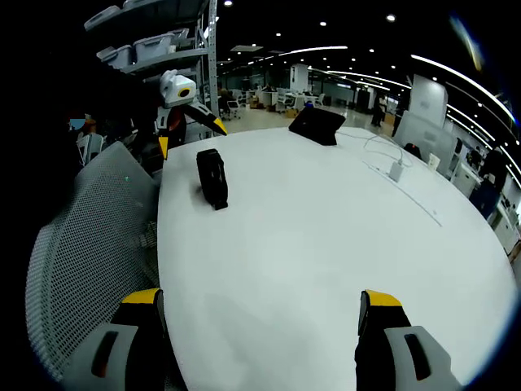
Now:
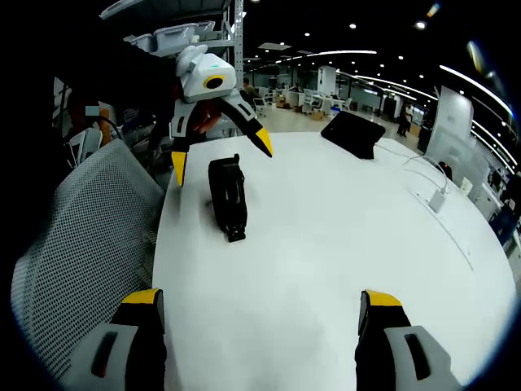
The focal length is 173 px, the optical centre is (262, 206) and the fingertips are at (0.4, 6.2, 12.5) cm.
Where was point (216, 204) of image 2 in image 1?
[204, 183]
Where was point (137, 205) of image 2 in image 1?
[138, 197]
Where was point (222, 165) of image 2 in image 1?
[208, 153]
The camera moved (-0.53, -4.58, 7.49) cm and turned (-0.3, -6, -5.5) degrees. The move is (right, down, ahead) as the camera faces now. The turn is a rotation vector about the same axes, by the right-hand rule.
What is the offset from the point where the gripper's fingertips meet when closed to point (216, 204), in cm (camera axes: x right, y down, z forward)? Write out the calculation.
Same point in image 1: (204, 183)
Lens distortion: small
Without the rotation = (204, 183) rotated by (0.3, 6, 5.5) degrees = (226, 178)
Parallax in y = 178 - 204 = -26 px
Pixels from centre = 178 - 206 = -28 px
Depth = (focal length * move down - pixels from centre * move ahead) / parallax = (173 * (-4.58) - (-28) * 7.49) / (-26) = (-792.34 - (-209.72)) / (-26) = -582.62 / (-26) = 22.4 cm
Right of the camera = (x - centre x) * depth / focal length = (216 - 262) * 22.4 / 173 = -6.0 cm
Down from the camera = (y - centre y) * depth / focal length = (204 - 206) * 22.4 / 173 = -0.3 cm
Offset = (right, down, depth) - fingertips = (-6.0, -0.3, 22.4) - (0.4, 6.2, 12.5) = (-6.4, -6.5, 9.9) cm
Is that point where the fingertips would close? no
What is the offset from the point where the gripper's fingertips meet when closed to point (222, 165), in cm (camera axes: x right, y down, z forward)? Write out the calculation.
Same point in image 1: (208, 153)
Lens distortion: too large to triangulate
Depth by eye ≈ 21.7 cm
Right of the camera ≈ -5.2 cm
Down from the camera ≈ -5.3 cm
Offset = (right, down, depth) - fingertips = (-5.2, -5.3, 21.7) - (0.4, 6.2, 12.5) = (-5.6, -11.5, 9.2) cm
Is that point where the fingertips would close? no
